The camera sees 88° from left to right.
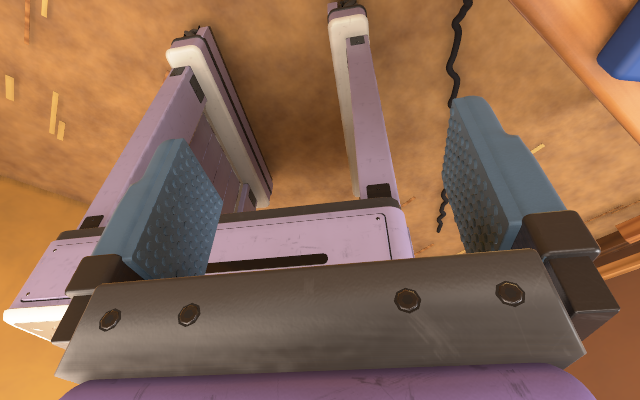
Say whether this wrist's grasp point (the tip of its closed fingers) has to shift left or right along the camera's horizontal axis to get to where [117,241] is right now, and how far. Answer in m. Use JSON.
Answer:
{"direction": "left", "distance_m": 0.056}

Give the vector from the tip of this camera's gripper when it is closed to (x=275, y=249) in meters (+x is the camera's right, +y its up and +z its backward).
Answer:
(-0.059, -0.082, -0.311)

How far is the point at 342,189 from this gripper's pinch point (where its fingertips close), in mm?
1527

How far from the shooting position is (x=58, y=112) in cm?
132.4

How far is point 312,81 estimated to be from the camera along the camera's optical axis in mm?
1211

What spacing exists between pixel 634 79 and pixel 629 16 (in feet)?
0.163

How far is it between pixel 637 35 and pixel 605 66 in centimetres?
3.0

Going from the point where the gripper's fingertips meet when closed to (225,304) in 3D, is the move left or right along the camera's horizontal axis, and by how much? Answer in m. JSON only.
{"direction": "left", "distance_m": 0.019}

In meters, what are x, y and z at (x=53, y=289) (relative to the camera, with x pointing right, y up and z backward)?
(-0.372, -0.125, -0.463)

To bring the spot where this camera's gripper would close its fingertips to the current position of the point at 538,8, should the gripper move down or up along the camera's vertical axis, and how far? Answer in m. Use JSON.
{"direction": "up", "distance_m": 0.139}

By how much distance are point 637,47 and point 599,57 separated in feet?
0.107

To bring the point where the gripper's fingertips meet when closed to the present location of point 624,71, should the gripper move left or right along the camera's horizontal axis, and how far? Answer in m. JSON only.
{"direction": "right", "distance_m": 0.249}

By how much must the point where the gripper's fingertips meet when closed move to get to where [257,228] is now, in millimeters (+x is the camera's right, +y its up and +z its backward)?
(-88, -57, -339)

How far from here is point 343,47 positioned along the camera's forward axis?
0.916 metres

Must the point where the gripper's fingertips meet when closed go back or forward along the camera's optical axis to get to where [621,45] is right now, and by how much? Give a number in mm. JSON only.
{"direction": "forward", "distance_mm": 141}

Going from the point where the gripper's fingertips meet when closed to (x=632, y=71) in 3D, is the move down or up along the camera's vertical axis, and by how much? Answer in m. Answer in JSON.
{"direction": "up", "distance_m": 0.088}

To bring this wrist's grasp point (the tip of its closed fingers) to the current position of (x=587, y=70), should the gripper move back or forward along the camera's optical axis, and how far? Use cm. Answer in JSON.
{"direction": "forward", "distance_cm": 17.9}

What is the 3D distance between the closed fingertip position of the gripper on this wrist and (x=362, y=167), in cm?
44.4

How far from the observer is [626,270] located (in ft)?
5.772

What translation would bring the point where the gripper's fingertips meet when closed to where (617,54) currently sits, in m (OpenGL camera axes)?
(0.245, 0.104, -0.144)
